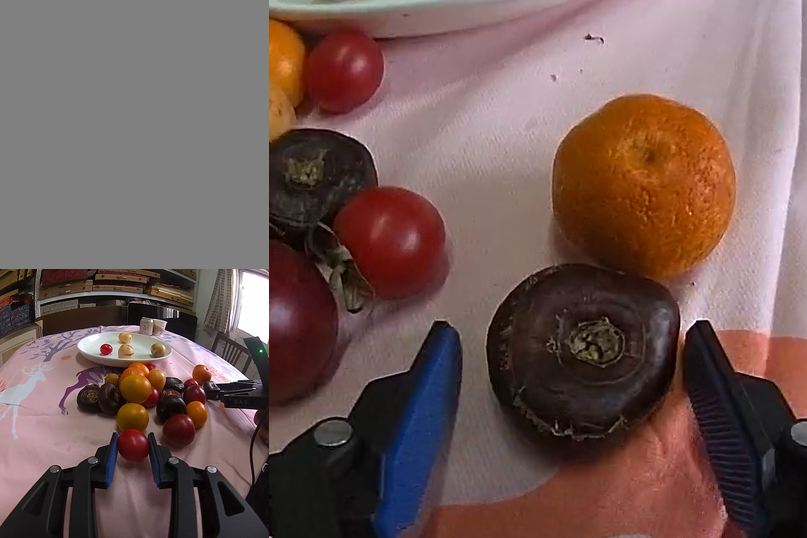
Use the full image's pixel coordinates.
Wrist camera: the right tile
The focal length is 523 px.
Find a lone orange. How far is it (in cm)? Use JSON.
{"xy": [644, 185], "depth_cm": 11.4}
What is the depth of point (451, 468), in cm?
10.4
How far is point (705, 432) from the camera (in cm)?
9.9
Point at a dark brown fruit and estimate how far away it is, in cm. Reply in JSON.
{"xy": [582, 349], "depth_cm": 10.5}
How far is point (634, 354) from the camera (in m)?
0.105
